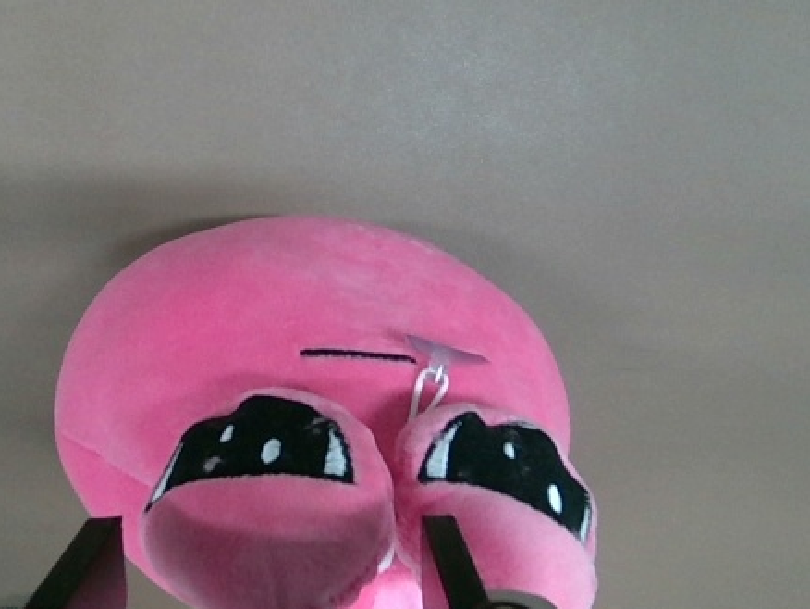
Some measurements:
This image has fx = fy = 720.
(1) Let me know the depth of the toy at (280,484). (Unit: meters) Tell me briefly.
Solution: It's about 0.162 m away.
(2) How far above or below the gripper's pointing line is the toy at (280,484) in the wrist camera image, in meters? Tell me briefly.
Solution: Just 0.015 m up.
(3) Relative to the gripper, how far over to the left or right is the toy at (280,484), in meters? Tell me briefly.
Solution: Approximately 0.002 m to the right.
